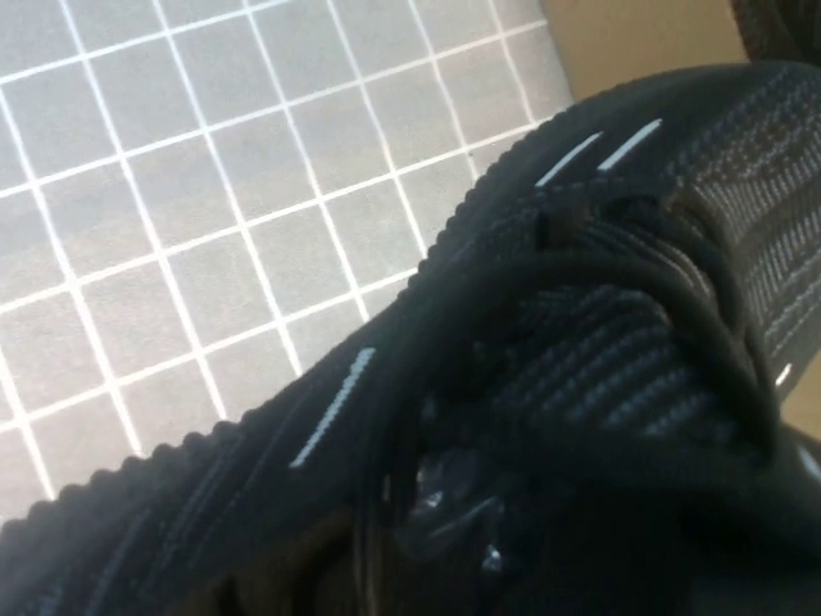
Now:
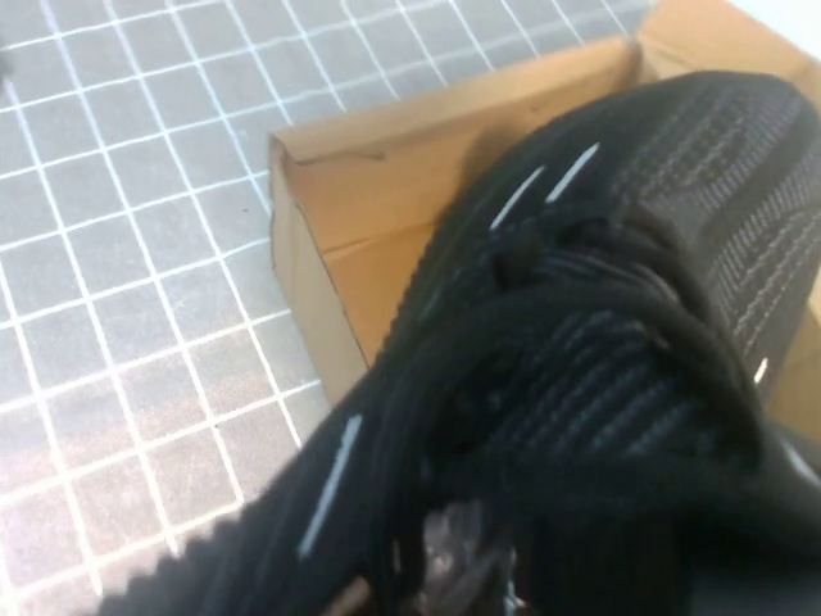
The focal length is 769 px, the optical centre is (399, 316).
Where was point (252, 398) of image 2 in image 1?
[503, 125]
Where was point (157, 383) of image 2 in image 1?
[403, 100]
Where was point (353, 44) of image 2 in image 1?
out of view
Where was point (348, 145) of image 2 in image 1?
out of view
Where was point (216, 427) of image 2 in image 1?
[468, 156]
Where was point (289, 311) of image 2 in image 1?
[539, 23]
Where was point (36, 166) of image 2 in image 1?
out of view
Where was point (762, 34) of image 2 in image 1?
out of view
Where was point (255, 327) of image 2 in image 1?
[504, 41]
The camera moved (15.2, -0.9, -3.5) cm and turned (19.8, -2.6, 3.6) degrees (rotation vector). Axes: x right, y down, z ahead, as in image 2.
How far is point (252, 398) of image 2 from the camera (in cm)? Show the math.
Match in image 1: (503, 125)
Lens distortion: small
With the camera's turn undone = (503, 125) rotated by (-19.8, 2.6, -3.6) degrees = (532, 387)
Disparity in x = 532 - 252 = 280 px
Pixels from centre = 532 - 399 = 133 px
Depth = (focal length * move right - pixels from centre * move ahead) / disparity = (769 * 15.2 - 133 * (-3.5)) / 280 = (11688.8 - (-465.5)) / 280 = 12154.3 / 280 = 43.4 cm
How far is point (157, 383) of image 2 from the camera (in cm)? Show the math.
Match in image 1: (403, 100)
Lens distortion: small
With the camera's turn undone = (403, 100) rotated by (-19.8, 2.6, -3.6) degrees = (433, 370)
Disparity in x = 433 - 157 = 276 px
Pixels from centre = 433 - 399 = 34 px
Depth = (focal length * move right - pixels from centre * move ahead) / disparity = (769 * 15.2 - 34 * (-3.5)) / 276 = (11688.8 - (-119)) / 276 = 11807.8 / 276 = 42.8 cm
